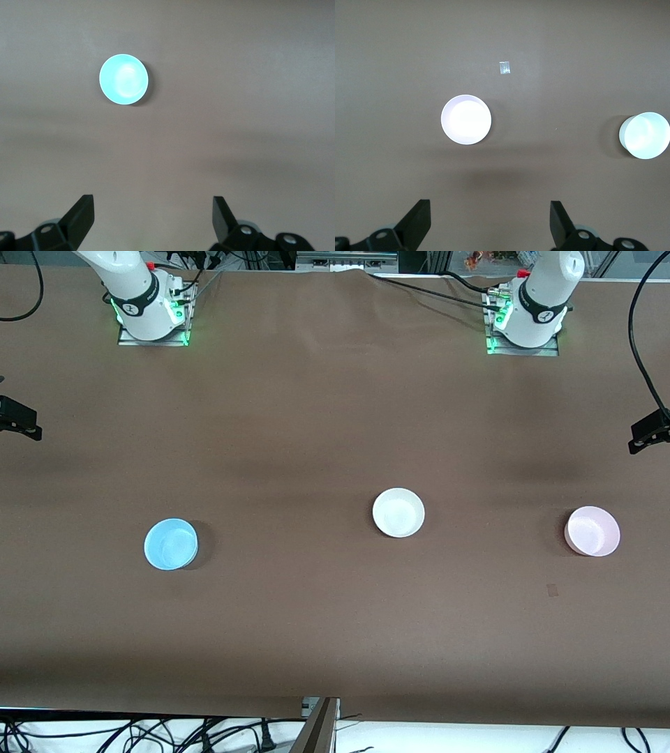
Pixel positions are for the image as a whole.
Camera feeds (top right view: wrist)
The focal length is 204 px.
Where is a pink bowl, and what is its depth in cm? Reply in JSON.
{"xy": [466, 120], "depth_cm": 52.5}
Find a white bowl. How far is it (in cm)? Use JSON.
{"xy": [645, 135], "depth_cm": 53.5}
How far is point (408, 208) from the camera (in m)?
0.550
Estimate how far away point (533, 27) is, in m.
0.504
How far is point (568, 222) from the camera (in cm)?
11.8
